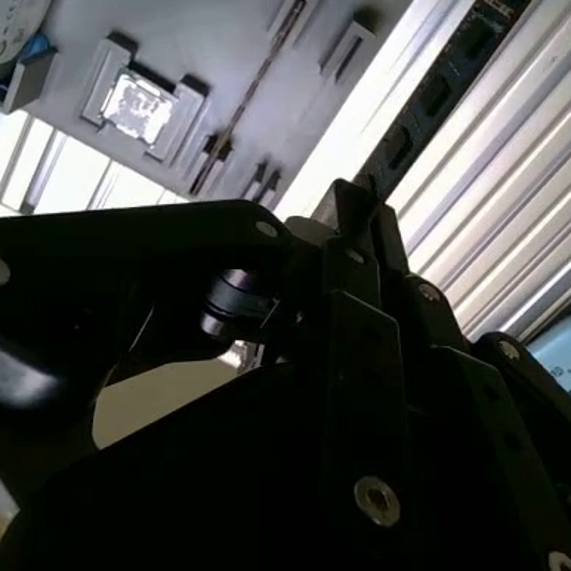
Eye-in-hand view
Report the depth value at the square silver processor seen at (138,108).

approx. 34.6 centimetres

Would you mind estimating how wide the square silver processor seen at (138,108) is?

approx. 3.6 centimetres

